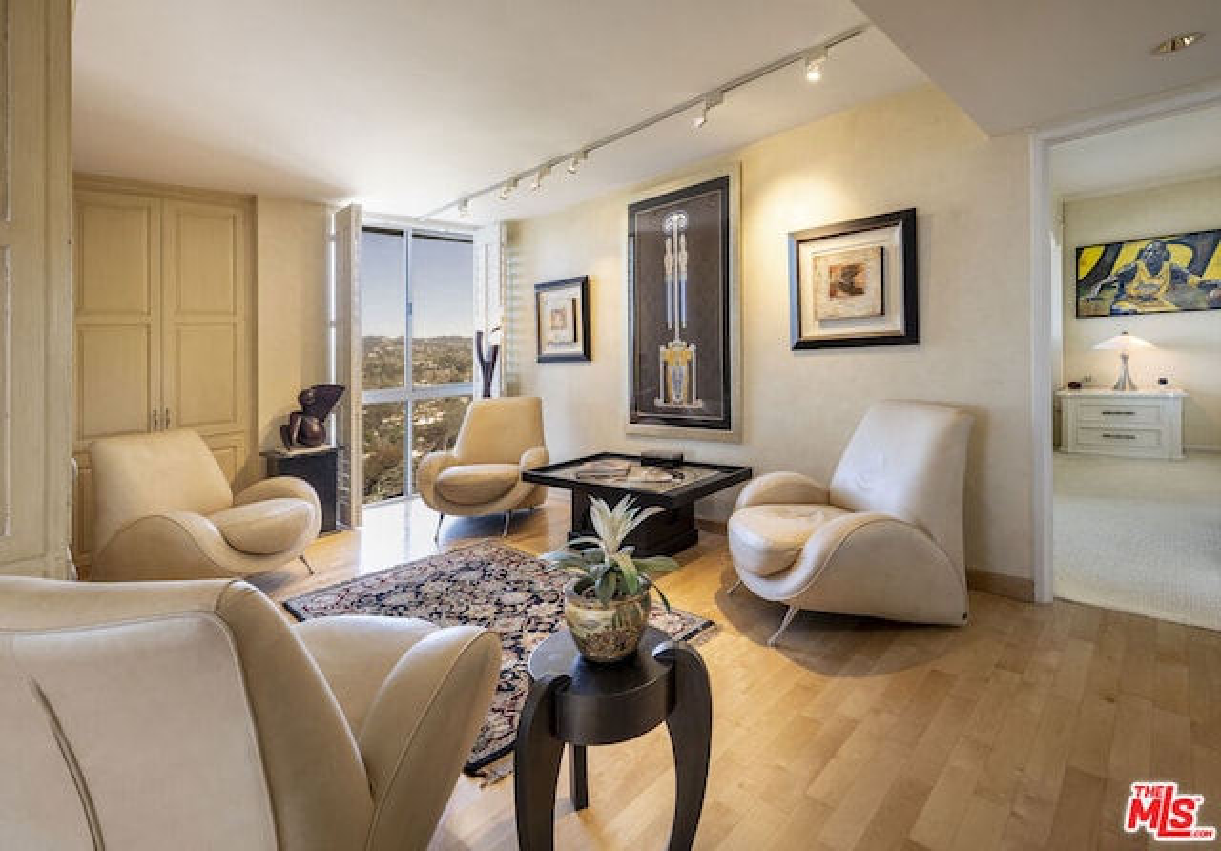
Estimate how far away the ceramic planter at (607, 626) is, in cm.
133.0
